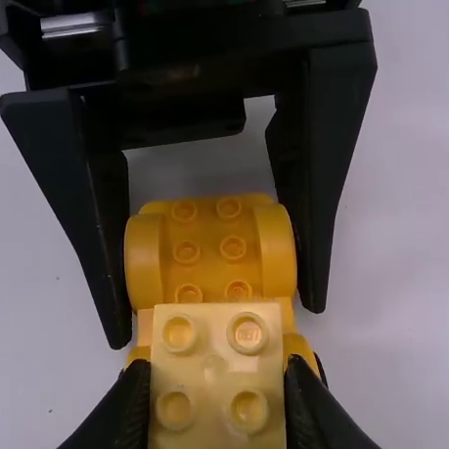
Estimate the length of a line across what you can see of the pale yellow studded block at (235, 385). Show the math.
Physical size ~ 2.9 cm
Edge pixels: (152, 385), (282, 385)
Size in the image = 282 - 152 = 130 px
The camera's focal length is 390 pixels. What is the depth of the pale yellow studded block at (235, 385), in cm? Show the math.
Distance = focal length * physical size / size in the image = 390 * 2.9 / 130 = 8.7 cm
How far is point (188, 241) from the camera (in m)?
0.12
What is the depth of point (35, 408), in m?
0.13
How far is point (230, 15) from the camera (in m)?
0.10
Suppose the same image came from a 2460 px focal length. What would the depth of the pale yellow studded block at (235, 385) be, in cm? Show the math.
Distance = focal length * physical size / size in the image = 2460 * 2.9 / 130 = 54.9 cm
